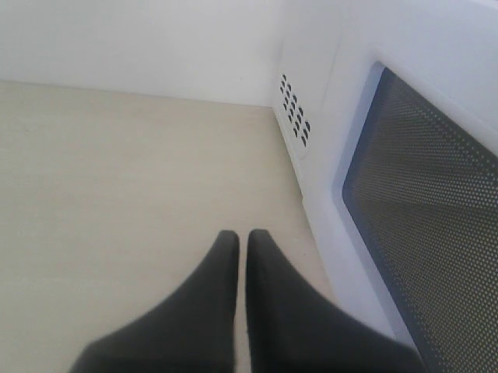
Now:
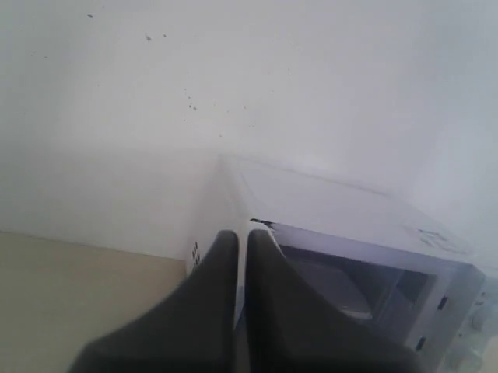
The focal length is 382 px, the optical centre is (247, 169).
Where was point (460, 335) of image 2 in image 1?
out of view
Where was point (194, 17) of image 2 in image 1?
out of view
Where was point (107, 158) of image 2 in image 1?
out of view
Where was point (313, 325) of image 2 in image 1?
on the gripper
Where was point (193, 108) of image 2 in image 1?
out of view
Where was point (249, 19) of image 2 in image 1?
out of view
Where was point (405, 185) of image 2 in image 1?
out of view
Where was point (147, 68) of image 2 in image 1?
out of view
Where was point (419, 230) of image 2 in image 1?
out of view
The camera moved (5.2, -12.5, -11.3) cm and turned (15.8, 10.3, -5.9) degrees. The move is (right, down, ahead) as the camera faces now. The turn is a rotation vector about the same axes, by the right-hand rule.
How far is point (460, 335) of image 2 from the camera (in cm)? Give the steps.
Same point in image 1: out of view, so can't triangulate
Depth by eye ≈ 55.1 cm
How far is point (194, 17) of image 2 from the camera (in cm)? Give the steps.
Same point in image 1: out of view, so can't triangulate
Depth by eye ≈ 63.1 cm
